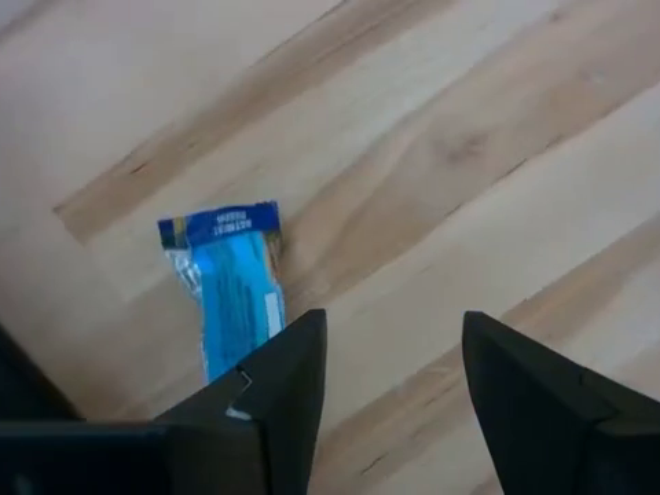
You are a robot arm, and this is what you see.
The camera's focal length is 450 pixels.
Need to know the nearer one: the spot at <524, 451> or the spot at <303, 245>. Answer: spot at <524, 451>
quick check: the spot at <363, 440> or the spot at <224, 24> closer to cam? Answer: spot at <224, 24>
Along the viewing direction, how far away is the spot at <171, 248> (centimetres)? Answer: 14.8
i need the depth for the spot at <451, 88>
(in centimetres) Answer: 16.1
